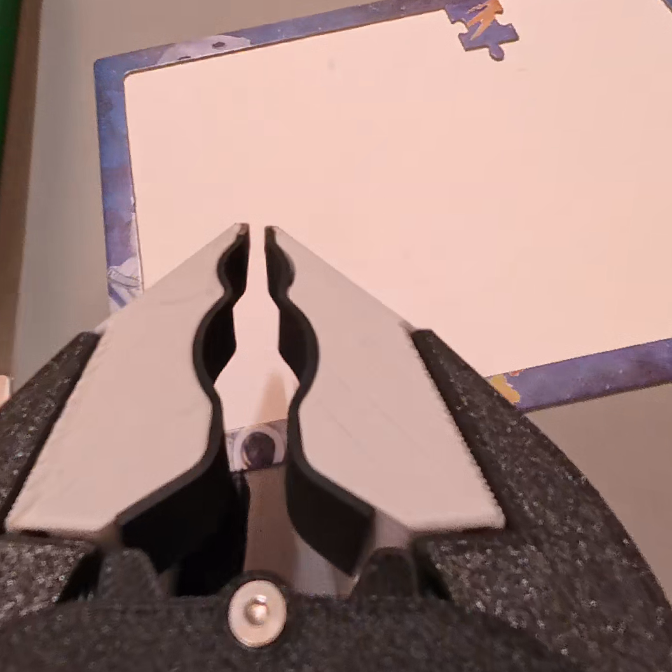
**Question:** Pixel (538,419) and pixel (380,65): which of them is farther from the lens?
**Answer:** pixel (380,65)

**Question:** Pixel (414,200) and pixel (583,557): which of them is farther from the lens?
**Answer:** pixel (414,200)

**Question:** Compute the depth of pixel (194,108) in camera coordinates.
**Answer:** 0.232 metres

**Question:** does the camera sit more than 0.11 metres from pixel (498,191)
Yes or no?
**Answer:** yes

